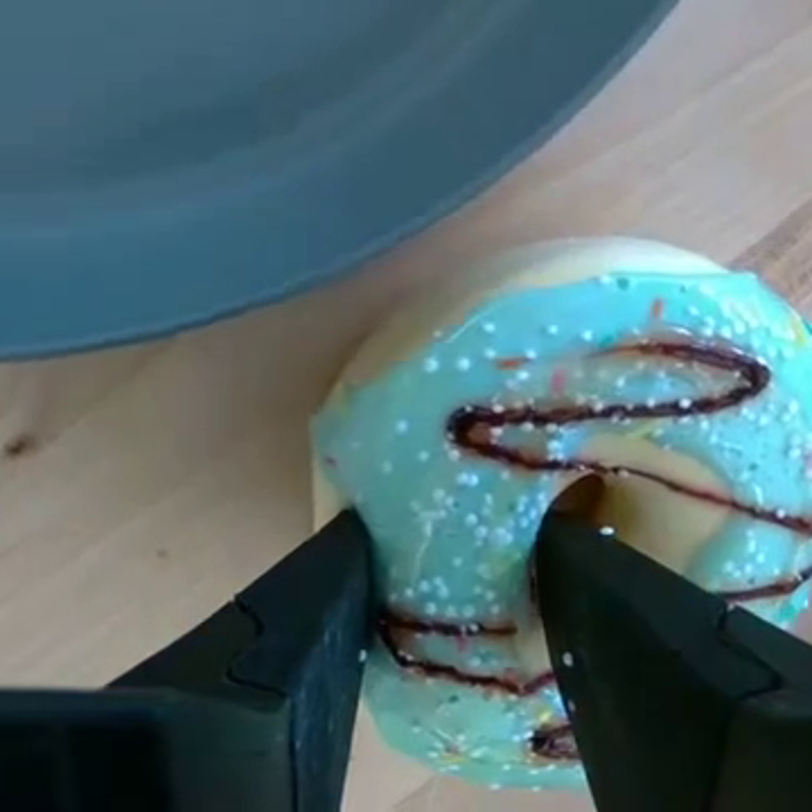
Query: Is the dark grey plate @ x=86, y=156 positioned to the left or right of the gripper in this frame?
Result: left
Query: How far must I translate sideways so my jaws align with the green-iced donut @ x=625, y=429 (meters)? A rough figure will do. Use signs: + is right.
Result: 0.02
